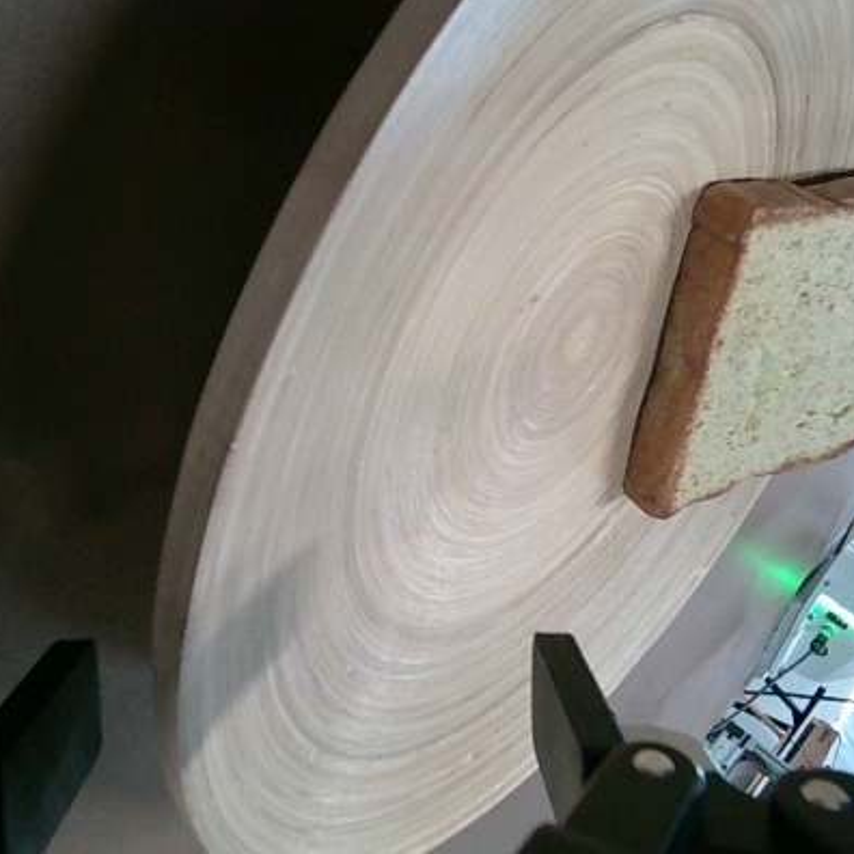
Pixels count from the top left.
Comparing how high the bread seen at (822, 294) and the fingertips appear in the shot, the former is higher.
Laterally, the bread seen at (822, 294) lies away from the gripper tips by 15.4 cm right.
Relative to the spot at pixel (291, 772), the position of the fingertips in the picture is higher.
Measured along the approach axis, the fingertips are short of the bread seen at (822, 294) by 10.7 cm.
